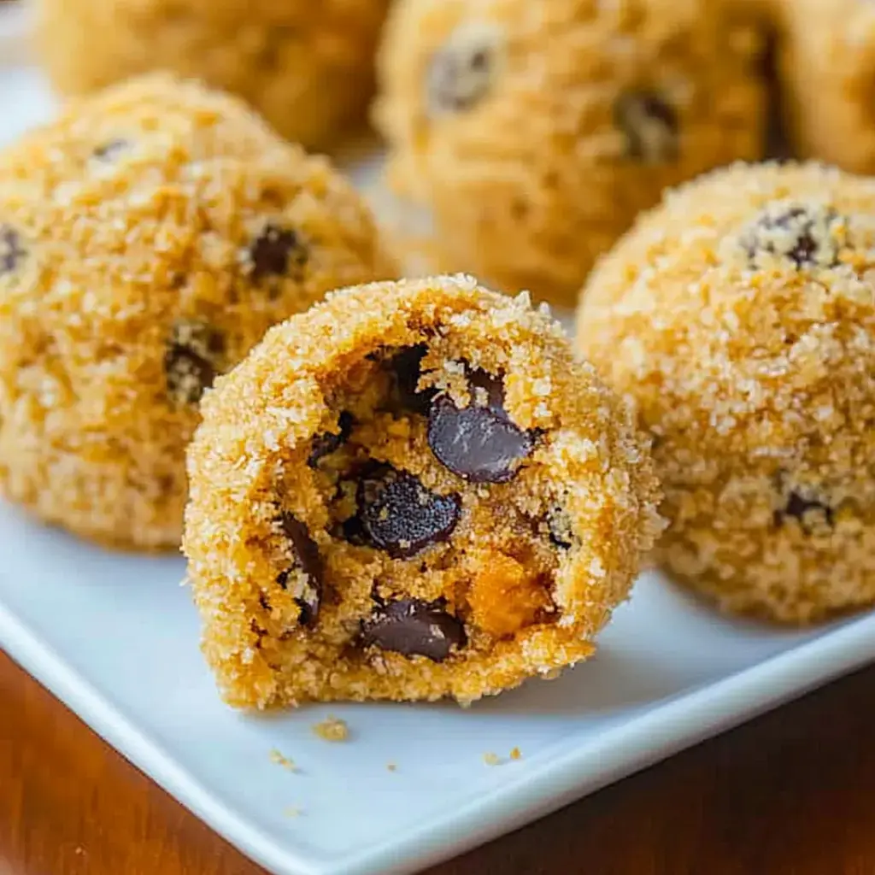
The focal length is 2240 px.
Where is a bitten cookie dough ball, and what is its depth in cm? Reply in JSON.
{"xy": [412, 501], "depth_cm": 18.3}
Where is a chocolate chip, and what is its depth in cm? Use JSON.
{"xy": [307, 567], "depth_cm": 18.2}
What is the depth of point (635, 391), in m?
0.194
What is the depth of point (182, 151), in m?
0.205
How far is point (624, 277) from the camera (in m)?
0.205
